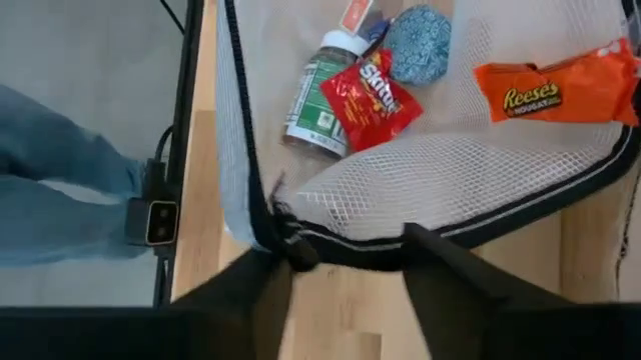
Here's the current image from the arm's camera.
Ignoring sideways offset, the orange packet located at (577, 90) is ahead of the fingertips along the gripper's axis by 73 millimetres.
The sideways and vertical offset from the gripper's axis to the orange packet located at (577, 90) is 121 millimetres right and 42 millimetres up.
